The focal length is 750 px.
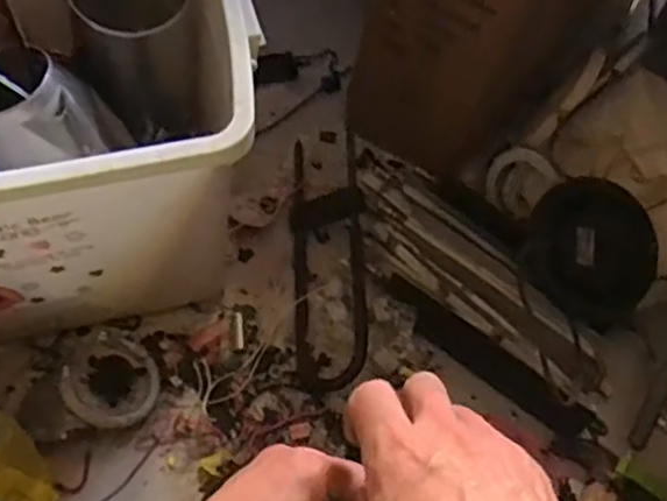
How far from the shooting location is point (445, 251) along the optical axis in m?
0.899

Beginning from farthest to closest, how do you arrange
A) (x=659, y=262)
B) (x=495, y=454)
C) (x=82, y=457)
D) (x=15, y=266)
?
(x=659, y=262), (x=82, y=457), (x=15, y=266), (x=495, y=454)

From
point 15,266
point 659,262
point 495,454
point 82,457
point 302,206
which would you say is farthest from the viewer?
point 302,206

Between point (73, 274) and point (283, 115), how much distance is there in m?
0.432

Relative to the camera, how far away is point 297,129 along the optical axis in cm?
101.1

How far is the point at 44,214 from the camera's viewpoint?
61.0 cm

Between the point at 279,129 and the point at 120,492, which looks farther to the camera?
the point at 279,129

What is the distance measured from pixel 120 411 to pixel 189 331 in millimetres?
122

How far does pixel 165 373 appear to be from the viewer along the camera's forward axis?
80.8 cm

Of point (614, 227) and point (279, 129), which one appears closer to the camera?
point (614, 227)

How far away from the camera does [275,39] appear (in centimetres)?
108.0

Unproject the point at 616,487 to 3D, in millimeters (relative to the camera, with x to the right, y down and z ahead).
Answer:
(282, 237, 752)

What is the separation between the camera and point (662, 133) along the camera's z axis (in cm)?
96.6

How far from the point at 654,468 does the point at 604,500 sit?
0.363 feet

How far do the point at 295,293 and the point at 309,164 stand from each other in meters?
0.193

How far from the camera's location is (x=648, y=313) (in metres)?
0.845

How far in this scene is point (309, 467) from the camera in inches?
15.37

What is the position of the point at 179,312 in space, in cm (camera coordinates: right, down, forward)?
(-17.5, 7.1, 85.0)

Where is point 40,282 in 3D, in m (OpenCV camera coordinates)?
(-0.279, 0.030, 0.706)

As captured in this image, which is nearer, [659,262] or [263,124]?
[659,262]

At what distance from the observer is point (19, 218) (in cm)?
60.2

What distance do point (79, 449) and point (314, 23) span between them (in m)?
0.693

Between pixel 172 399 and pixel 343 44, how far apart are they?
23.41 inches
